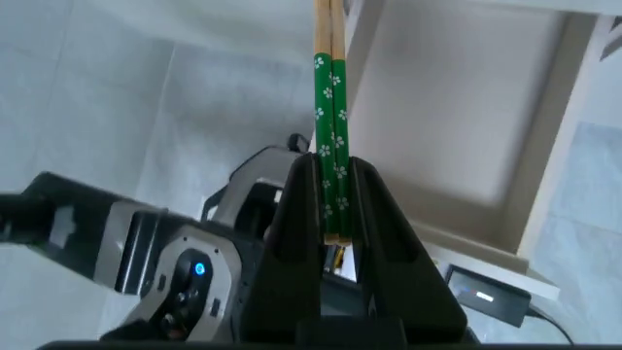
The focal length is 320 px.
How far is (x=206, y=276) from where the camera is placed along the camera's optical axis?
1.501 ft

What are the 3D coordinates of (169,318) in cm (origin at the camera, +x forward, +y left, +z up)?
(44.2, 19.4, -20.1)

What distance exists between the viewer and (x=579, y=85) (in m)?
0.44

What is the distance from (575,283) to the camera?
0.88m

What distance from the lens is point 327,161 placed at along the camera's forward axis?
0.479ft

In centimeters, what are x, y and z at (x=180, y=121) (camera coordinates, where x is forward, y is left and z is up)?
(124.7, 50.5, 21.0)

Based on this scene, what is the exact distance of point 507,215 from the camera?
53.6 centimetres

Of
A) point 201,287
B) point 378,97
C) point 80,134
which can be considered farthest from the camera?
point 80,134

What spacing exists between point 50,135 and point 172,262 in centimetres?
81.3

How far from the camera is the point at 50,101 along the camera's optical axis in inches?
36.87

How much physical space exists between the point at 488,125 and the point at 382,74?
22.0 centimetres

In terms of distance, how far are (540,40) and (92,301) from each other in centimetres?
177.1

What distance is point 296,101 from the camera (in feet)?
3.52

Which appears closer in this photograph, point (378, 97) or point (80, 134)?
point (378, 97)

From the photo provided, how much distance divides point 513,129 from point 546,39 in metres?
0.16

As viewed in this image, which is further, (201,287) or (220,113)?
(220,113)

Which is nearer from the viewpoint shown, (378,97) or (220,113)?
(378,97)

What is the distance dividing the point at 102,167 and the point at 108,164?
2.3 cm

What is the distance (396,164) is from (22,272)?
4.237 ft

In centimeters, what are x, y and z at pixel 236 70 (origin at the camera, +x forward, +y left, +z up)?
(114.4, 26.0, 37.5)

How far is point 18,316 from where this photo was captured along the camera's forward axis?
1126 millimetres

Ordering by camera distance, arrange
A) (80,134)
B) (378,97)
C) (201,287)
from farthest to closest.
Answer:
(80,134), (378,97), (201,287)

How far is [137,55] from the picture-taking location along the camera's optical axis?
112.1 cm
